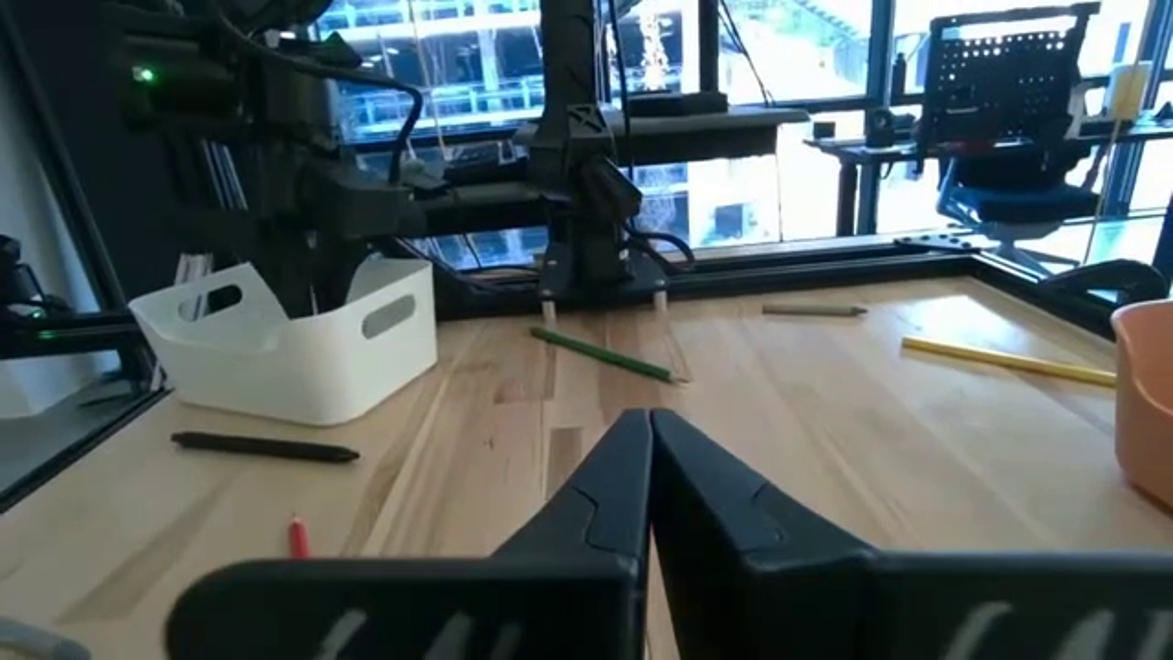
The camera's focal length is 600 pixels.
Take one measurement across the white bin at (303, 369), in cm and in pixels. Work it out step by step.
True size ≈ 20.1 cm
Opposite edges: (152, 348), (434, 340)
Apparent size = √((434 - 152)² + (348 - 340)²) = 282 px
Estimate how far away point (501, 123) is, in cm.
343.3
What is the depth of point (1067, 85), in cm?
199.4
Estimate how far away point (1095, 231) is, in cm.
307.1
